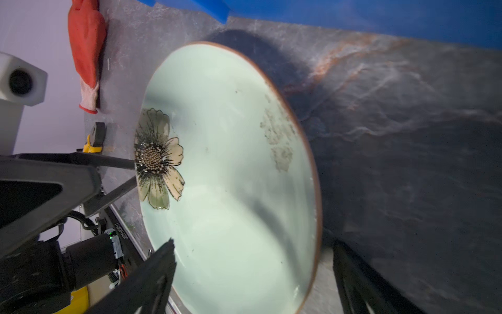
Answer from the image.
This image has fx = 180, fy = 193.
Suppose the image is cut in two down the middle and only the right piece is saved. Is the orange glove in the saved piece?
no
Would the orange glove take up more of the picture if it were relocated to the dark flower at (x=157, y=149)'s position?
yes
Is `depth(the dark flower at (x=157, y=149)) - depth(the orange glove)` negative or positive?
negative
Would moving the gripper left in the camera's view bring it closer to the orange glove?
yes
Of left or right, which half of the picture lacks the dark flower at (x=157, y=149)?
right
